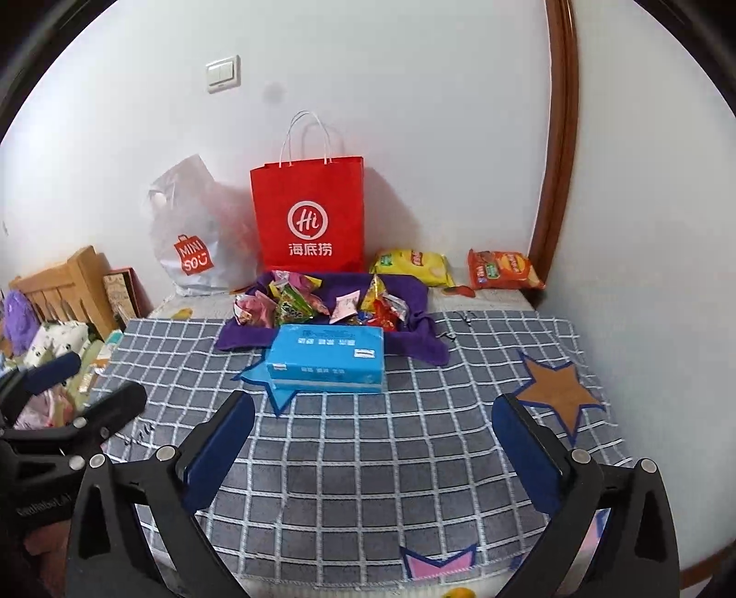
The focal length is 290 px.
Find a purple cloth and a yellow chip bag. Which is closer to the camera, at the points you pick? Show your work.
Purple cloth: pixel (415, 339), depth: about 43.1 cm
Yellow chip bag: pixel (428, 267), depth: about 63.2 cm
Compare the depths: 43.1 < 63.2
Closer: purple cloth
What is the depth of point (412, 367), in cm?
42.3
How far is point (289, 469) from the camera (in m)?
0.276
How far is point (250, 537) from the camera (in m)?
0.205
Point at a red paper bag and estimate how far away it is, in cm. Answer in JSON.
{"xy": [307, 204], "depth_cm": 52.4}
